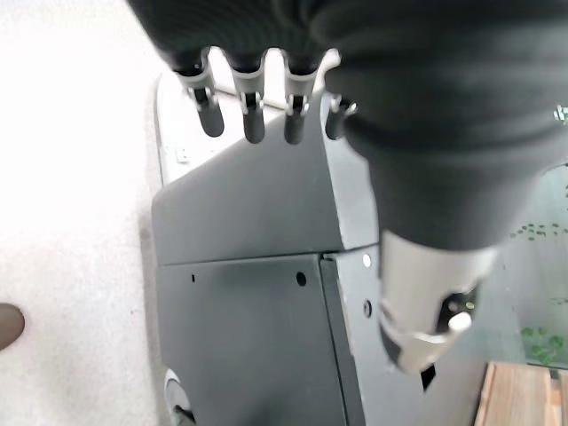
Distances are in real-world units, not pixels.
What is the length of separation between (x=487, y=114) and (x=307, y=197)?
17.7cm

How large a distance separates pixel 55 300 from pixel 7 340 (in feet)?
0.259

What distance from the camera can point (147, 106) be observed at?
61.0 centimetres

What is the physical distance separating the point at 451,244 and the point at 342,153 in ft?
0.557

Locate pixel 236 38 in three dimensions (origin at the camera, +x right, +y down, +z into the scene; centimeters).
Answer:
(-1.3, -4.8, 7.2)

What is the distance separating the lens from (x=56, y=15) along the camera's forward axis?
0.534 meters

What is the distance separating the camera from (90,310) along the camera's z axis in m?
0.467

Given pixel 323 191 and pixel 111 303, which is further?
pixel 111 303

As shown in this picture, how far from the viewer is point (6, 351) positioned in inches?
15.38

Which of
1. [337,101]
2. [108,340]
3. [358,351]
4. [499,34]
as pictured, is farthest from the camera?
[108,340]

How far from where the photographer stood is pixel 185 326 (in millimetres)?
392

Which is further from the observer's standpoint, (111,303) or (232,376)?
(111,303)

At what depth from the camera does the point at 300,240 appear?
229mm

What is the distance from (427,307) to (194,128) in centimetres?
67.2

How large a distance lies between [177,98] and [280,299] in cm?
57.2

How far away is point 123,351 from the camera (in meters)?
0.484

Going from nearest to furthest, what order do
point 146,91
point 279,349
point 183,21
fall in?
1. point 183,21
2. point 279,349
3. point 146,91

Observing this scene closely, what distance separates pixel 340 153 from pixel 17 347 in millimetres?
527

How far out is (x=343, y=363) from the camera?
197mm

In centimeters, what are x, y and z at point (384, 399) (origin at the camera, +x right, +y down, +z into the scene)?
(7.1, 12.8, 20.5)

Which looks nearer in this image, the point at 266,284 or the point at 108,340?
the point at 266,284

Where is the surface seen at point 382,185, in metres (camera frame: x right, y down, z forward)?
(0.023, -0.010, 0.068)

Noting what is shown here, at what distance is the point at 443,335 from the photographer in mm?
84
